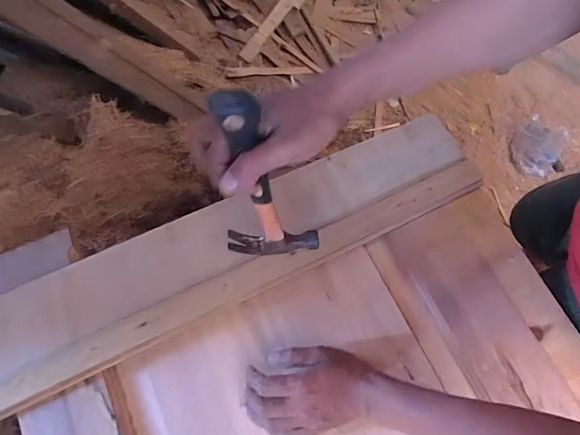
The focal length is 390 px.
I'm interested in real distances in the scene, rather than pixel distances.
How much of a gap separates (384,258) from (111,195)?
25.63 inches

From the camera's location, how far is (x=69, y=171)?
2.882 ft

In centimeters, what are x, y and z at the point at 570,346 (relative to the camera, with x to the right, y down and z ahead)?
(36.9, 17.0, 48.0)

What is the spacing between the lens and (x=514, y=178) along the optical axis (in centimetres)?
153.2

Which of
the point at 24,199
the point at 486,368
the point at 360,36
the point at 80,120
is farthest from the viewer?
the point at 360,36

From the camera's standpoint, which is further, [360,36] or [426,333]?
[360,36]

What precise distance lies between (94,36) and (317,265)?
32.46 inches

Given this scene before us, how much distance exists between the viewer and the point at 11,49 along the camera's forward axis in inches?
47.71

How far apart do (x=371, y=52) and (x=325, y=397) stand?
1.125 ft

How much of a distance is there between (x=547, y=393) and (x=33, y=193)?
0.982m

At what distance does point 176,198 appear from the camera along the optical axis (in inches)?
39.10

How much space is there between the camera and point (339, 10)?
193.2 cm

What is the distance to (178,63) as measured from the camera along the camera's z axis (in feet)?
4.477

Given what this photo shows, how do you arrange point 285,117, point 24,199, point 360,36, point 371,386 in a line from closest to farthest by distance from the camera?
point 285,117, point 371,386, point 24,199, point 360,36

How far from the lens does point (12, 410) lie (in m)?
0.477

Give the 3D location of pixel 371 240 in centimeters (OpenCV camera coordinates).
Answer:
(11.5, 3.3, 54.0)

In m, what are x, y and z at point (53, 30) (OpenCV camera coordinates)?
(-0.507, -0.403, 0.890)

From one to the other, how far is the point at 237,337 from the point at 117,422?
163 millimetres

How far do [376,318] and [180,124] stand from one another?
894mm

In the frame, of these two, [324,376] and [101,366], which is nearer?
[324,376]

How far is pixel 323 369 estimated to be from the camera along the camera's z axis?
0.424 metres

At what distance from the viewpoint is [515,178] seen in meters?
1.530

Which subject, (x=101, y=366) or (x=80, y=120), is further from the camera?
(x=80, y=120)
